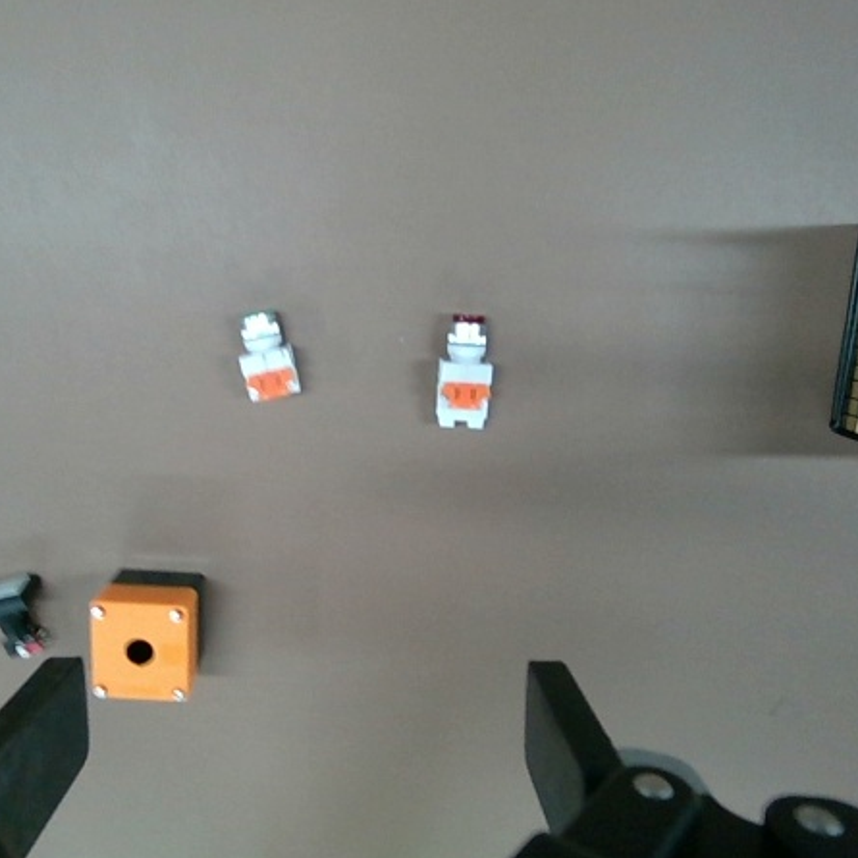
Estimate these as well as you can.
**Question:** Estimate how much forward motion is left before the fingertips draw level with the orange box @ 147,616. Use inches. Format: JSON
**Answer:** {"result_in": 14.8}

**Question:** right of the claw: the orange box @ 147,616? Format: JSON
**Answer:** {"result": false}

